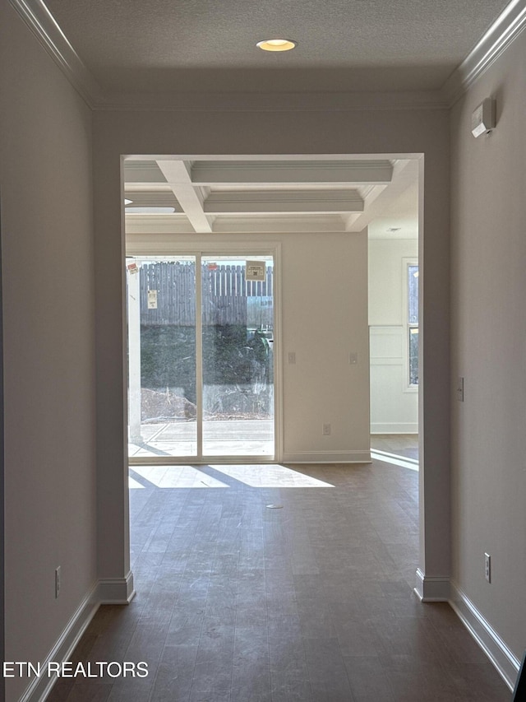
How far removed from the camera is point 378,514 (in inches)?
218

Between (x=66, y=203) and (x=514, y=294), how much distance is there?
77.5 inches

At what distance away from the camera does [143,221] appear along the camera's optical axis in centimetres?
738

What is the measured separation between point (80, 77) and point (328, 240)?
4.64 m

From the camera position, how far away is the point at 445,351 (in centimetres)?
370

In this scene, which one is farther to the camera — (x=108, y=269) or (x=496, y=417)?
(x=108, y=269)

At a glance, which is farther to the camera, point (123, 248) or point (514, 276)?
point (123, 248)

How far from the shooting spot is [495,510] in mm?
3000

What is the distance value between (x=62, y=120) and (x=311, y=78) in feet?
3.96

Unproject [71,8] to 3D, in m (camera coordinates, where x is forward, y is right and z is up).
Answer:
(2.65, -0.73, 1.30)

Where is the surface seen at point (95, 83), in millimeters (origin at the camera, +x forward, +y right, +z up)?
(3455, -826, 1320)

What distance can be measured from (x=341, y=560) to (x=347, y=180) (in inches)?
106

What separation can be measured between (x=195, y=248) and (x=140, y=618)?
15.5 feet

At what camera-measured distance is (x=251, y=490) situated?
250 inches

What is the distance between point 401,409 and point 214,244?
12.6 ft

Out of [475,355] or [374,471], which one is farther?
[374,471]

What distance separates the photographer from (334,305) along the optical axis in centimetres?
769

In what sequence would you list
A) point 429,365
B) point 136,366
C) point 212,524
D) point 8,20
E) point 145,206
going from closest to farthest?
point 8,20 → point 429,365 → point 212,524 → point 145,206 → point 136,366

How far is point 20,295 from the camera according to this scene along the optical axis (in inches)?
97.7

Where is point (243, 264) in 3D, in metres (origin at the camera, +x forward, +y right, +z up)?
(7.64, -0.21, 0.94)

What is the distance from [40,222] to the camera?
2.75 meters

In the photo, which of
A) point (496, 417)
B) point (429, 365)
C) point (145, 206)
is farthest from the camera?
point (145, 206)

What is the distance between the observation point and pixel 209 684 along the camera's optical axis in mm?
2820
